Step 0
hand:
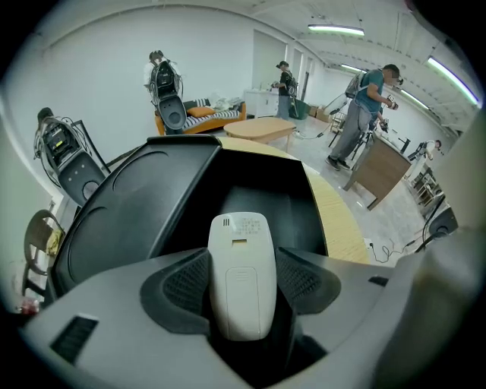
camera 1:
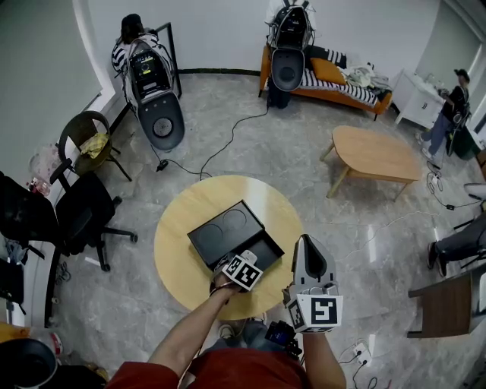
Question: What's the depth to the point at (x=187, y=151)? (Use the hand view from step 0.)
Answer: 5.5 in.

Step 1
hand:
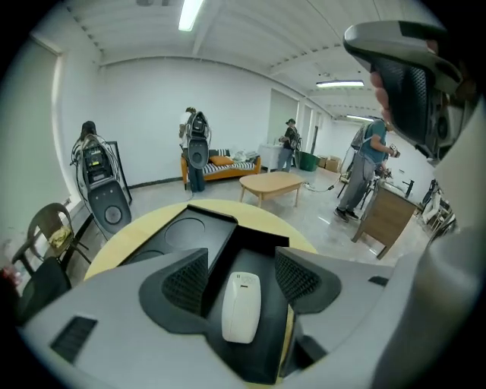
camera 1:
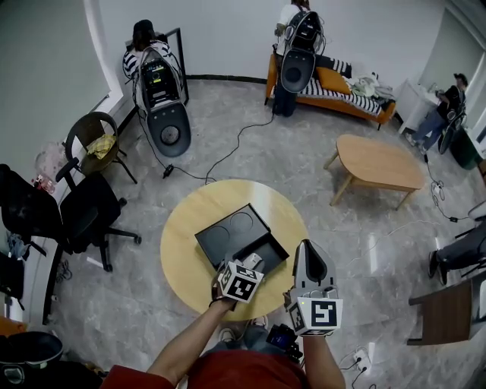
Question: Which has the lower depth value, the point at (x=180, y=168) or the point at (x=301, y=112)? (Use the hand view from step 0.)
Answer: The point at (x=180, y=168).

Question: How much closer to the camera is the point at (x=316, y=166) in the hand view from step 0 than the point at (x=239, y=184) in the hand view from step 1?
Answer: 34.2 in.

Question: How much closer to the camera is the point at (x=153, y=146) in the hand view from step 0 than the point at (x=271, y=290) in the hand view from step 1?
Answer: 1.1 in.

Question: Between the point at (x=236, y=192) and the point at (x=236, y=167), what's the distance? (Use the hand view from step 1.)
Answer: 25.1 in.

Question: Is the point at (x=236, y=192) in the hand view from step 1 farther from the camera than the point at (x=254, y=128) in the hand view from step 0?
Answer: Yep.

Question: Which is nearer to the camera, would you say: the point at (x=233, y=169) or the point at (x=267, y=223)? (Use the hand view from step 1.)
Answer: The point at (x=267, y=223).

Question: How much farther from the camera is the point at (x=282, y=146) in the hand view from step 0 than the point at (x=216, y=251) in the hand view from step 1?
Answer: 71.7 in.

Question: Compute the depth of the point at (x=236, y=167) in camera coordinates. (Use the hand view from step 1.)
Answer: 100.5 in.

